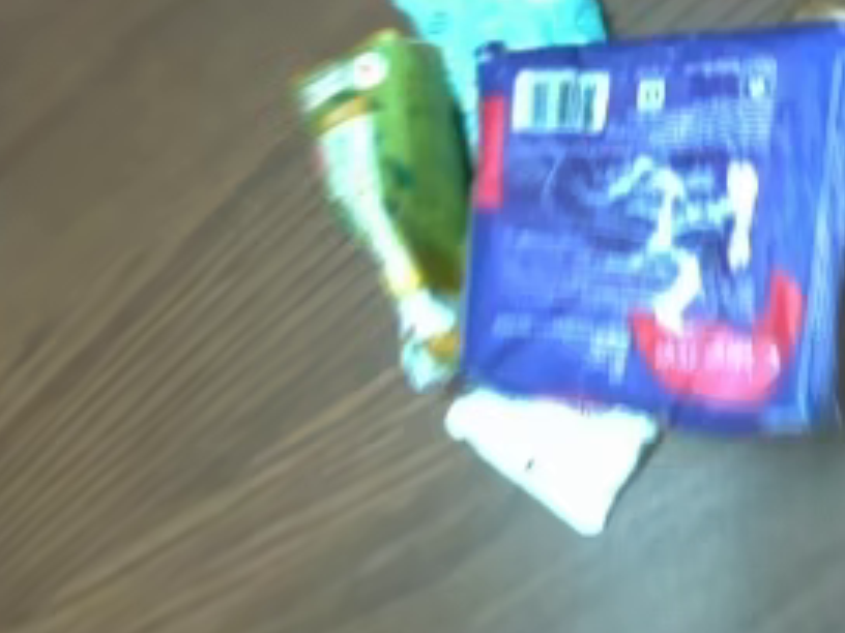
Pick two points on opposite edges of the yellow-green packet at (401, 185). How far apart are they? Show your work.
Real size ≈ 13.3 cm
Opposite edges: (358, 49), (457, 359)
Size in pixels = √((457 − 358)² + (359 − 49)²) = 325 px
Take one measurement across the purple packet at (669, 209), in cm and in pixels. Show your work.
Real size ≈ 12.1 cm
Opposite edges: (658, 413), (680, 35)
Size in pixels = √((680 − 658)² + (413 − 35)²) = 379 px
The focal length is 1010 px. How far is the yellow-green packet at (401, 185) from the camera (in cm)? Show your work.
Depth = focal length × real size ÷ size in pixels = 1010 × 13.3 ÷ 325 = 41.3 cm
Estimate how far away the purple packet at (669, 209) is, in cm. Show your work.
Depth = focal length × real size ÷ size in pixels = 1010 × 12.1 ÷ 379 = 32.2 cm
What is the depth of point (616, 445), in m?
0.413
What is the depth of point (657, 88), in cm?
32.1
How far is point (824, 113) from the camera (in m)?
0.302
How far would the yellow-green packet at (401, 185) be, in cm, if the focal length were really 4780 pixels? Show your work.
Depth = focal length × real size ÷ size in pixels = 4780 × 13.3 ÷ 325 = 195.6 cm
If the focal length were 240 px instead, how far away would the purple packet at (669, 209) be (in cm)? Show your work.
Depth = focal length × real size ÷ size in pixels = 240 × 12.1 ÷ 379 = 7.7 cm
